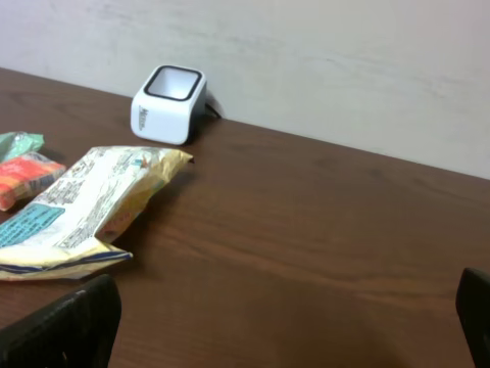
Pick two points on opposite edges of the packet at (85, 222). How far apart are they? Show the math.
Physical size: about 19.1 cm
Opposite edges: (15, 279), (176, 150)
Size in pixels = sqrt((176 - 15)^2 + (279 - 150)^2) = 206 px
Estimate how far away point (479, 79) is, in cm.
53.1
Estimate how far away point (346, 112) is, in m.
0.588
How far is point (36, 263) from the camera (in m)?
0.235
